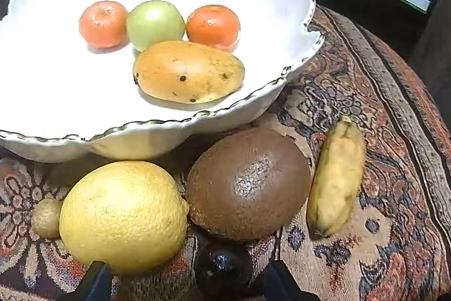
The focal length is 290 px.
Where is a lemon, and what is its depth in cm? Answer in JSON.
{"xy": [124, 216], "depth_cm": 11.4}
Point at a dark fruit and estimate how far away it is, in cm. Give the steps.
Position in the image: (221, 265)
Opposite edges: (194, 270), (252, 270)
Span in the image = 252 - 194 = 58 px
Physical span ≈ 2.8 cm
Distance from the camera = focal length × physical span / span in the image = 290 × 2.8 / 58 = 14.0 cm
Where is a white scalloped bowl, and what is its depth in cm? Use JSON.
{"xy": [53, 98], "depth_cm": 20.7}
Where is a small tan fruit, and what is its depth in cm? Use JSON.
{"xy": [45, 218], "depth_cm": 14.6}
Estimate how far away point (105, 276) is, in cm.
10.4
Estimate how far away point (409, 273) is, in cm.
13.5
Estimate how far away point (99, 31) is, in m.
0.21
